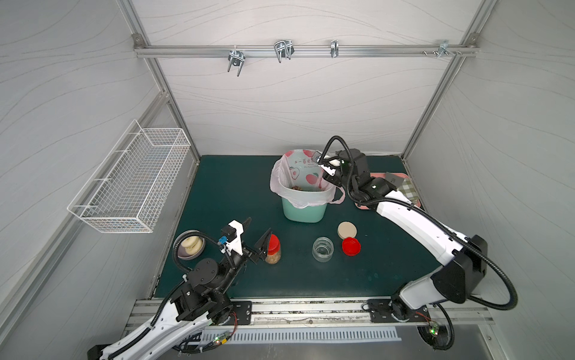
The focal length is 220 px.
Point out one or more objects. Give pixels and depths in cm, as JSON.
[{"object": "glass peanut jar", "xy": [323, 247], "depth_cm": 90.4}, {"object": "beige jar lid", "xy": [346, 229], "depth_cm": 94.2}, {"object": "mint green trash bin", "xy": [315, 213], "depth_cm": 93.3}, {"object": "white wire basket", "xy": [134, 187], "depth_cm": 70.2}, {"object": "aluminium crossbar", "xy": [421, 51], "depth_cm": 81.3}]
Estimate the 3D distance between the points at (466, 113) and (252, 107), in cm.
90.9
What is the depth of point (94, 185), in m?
0.604
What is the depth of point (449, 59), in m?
0.887
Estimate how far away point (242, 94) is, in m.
0.983
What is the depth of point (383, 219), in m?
0.555
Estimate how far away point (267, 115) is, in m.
1.087
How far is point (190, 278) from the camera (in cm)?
49.5
